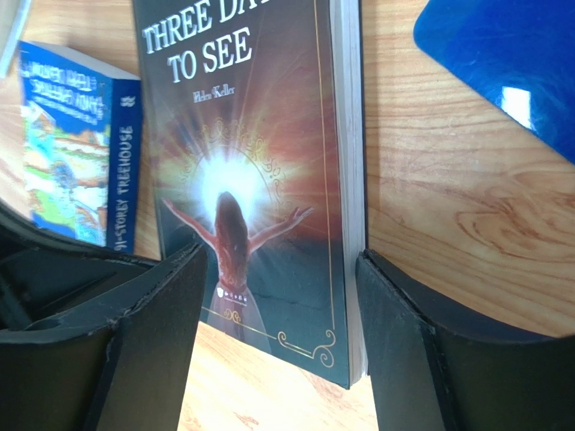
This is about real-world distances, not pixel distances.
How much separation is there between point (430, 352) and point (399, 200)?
0.074 meters

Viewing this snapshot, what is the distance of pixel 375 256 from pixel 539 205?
5.1cm

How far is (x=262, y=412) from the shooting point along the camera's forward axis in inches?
8.52

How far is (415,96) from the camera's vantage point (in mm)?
130

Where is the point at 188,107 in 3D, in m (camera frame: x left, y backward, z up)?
(0.049, -0.189, 0.054)

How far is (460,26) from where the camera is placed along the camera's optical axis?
0.117 meters

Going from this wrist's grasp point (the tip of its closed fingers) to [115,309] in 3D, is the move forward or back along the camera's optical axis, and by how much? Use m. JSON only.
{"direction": "back", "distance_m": 0.062}

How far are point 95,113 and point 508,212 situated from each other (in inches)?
9.22

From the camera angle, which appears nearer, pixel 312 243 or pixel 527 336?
pixel 527 336

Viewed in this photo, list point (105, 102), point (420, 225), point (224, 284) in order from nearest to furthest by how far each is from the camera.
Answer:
point (420, 225)
point (224, 284)
point (105, 102)

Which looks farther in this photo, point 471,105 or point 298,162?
point 298,162

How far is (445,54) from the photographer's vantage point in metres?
0.121

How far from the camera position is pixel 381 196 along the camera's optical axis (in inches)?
5.72

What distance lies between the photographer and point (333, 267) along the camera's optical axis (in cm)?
14.8

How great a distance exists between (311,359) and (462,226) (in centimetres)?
8.4

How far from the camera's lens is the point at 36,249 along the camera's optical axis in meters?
0.190

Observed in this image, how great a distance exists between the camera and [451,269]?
13.2 cm

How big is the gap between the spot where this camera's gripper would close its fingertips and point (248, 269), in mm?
37

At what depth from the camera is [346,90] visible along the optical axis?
0.135 meters

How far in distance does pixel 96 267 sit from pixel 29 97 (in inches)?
7.04

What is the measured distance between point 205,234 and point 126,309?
0.115 meters

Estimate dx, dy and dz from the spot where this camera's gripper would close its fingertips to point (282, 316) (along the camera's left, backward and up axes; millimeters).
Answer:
(-2, -23, -28)

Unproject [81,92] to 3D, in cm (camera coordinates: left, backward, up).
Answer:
(13.5, -24.7, 8.1)

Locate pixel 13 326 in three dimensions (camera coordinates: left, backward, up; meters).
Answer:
(0.134, -0.184, -0.054)

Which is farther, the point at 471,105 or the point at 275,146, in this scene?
the point at 275,146

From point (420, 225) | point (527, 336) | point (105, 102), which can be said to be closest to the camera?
point (527, 336)

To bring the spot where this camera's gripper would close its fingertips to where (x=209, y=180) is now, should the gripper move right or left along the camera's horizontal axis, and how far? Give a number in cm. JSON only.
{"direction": "left", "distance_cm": 3.4}
